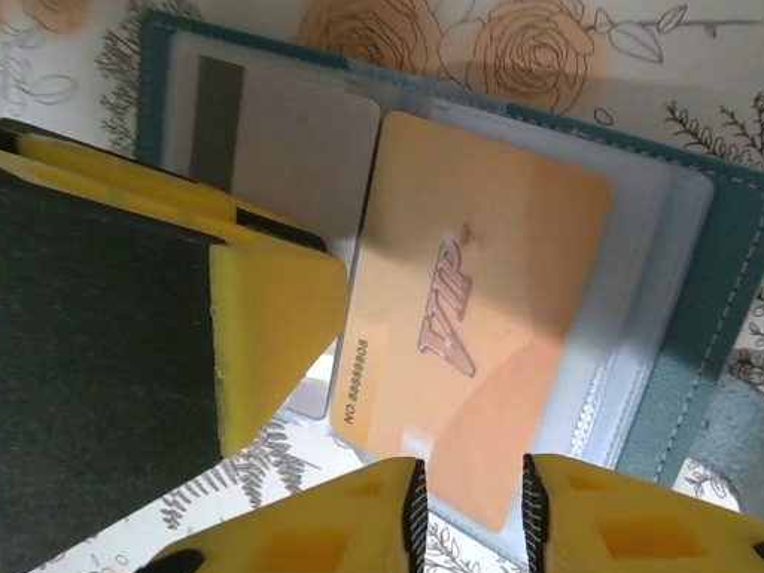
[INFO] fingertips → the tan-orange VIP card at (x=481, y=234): 2.0 inches
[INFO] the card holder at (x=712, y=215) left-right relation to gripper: right
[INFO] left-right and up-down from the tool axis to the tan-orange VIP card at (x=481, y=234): right by 0.1 inches, up by 1.0 inches
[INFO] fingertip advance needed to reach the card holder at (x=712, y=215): 1.1 inches
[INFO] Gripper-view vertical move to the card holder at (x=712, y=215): up
